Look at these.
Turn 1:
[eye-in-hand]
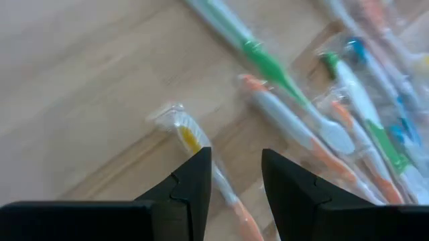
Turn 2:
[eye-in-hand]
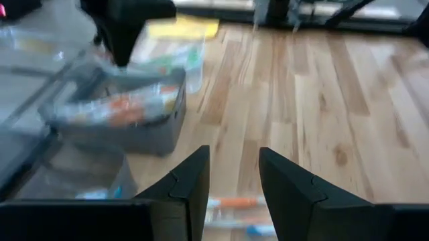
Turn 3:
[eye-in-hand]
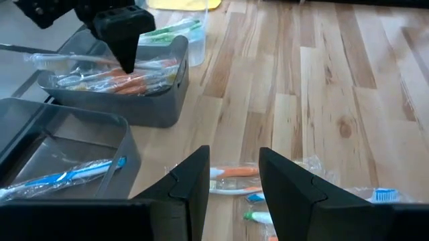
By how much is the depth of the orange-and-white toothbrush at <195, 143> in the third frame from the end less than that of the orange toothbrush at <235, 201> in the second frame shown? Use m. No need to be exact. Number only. 0.16
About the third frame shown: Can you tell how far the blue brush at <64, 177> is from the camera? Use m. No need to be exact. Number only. 0.28
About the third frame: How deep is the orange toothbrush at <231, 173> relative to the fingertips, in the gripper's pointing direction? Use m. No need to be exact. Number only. 0.16
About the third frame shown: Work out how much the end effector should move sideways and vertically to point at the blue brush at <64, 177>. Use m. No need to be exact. left 0.21, down 0.11
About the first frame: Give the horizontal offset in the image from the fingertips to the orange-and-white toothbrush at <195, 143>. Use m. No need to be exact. left 0.02
